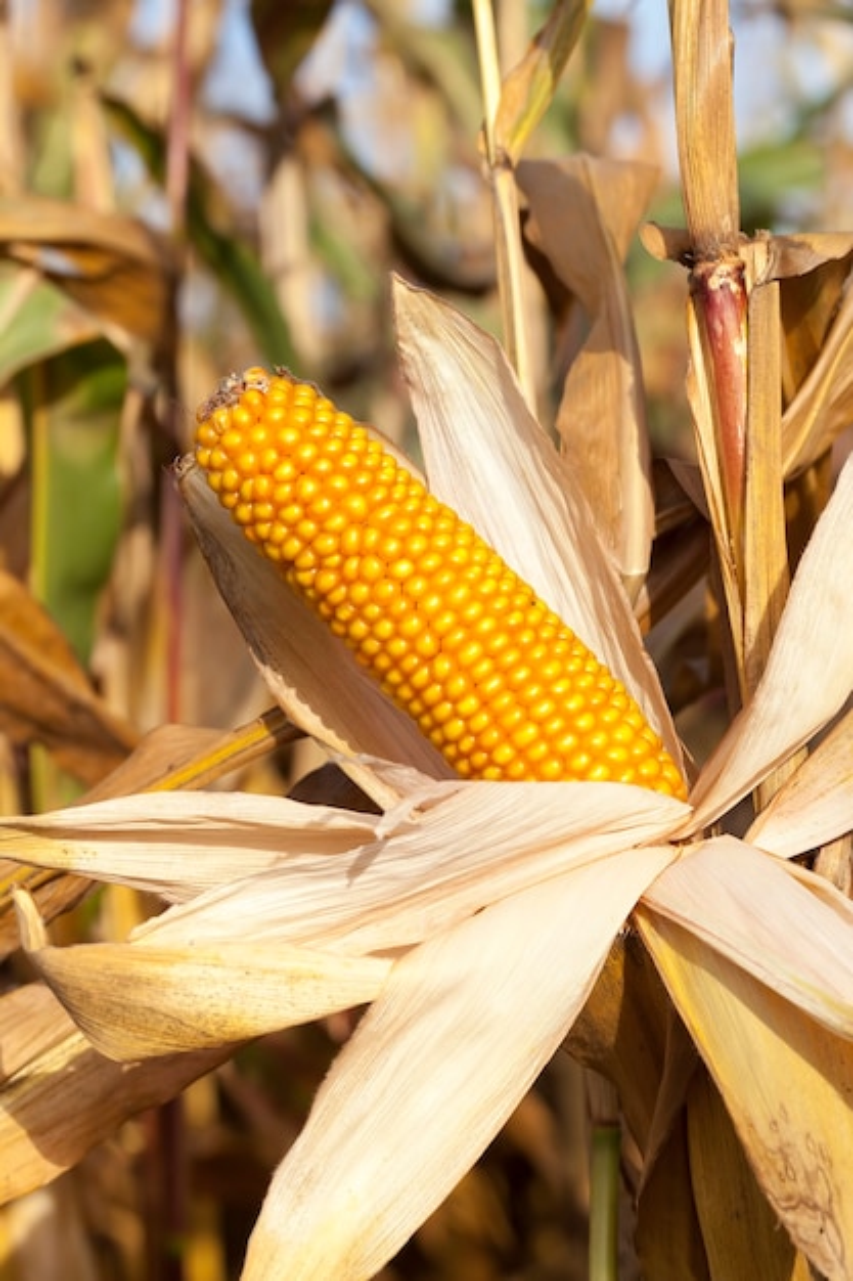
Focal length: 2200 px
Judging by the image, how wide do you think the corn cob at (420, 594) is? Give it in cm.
4.9 cm
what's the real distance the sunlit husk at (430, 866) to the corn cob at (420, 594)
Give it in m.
0.079 m
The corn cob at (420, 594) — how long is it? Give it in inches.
7.0 in
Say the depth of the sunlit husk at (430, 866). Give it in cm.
61.2 cm
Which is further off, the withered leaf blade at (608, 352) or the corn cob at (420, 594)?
The withered leaf blade
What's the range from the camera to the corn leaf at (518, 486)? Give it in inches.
27.3 in
